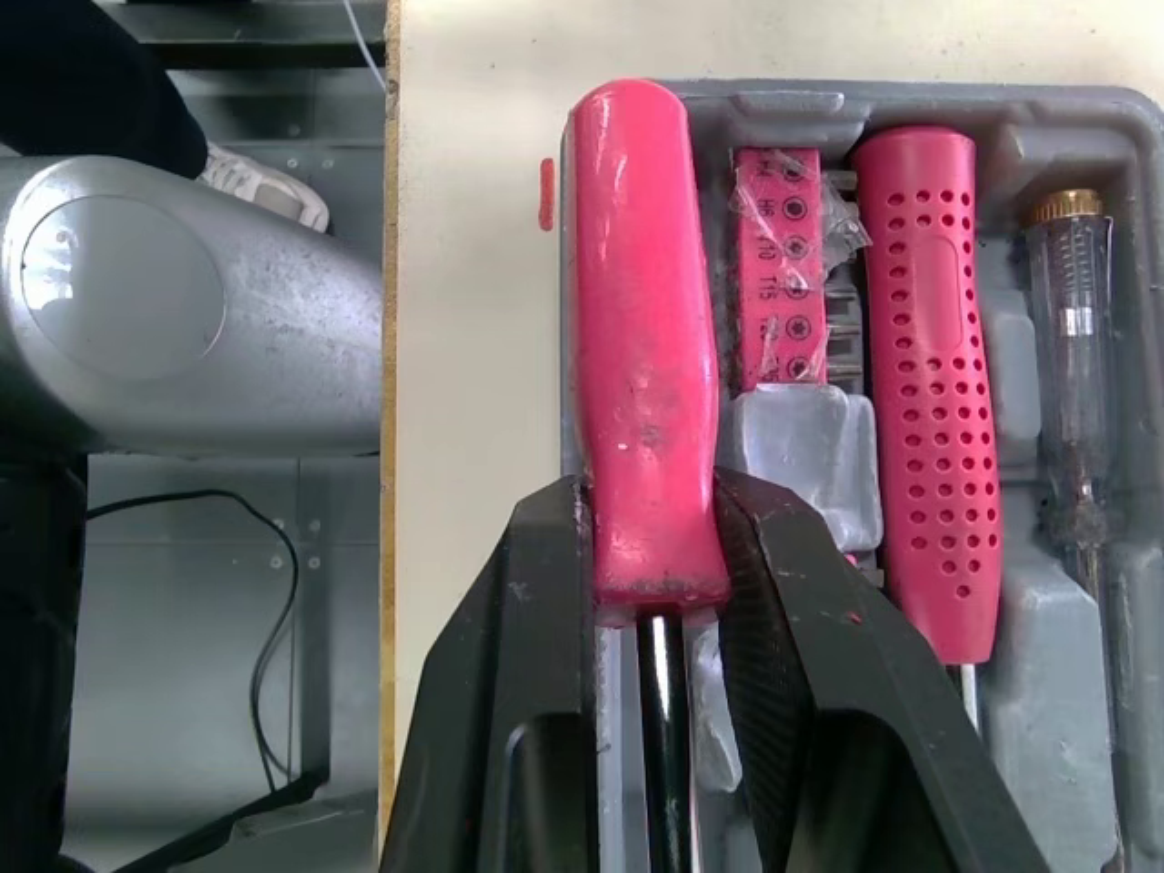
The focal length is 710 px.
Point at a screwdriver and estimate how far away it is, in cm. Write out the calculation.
Pixel: (644, 377)
Edge pixels: (589, 482), (712, 471)
Size in pixels = √((712 − 589)² + (482 − 471)²) = 123 px
True size ≈ 1.6 cm
Distance from the camera = focal length × true size ÷ size in pixels = 710 × 1.6 ÷ 123 = 9.2 cm
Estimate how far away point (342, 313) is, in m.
0.265
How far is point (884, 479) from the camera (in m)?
0.136
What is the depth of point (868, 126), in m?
0.138
